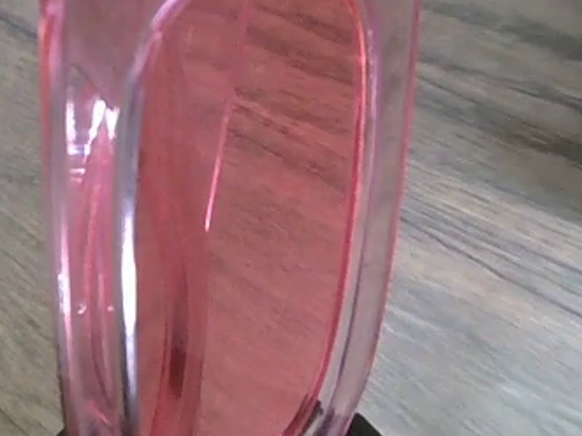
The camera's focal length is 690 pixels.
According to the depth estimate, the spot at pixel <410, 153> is 15.0 cm from the camera.
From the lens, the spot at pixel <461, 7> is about 13.9 cm away.
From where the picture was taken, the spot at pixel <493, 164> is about 14.3 cm away.
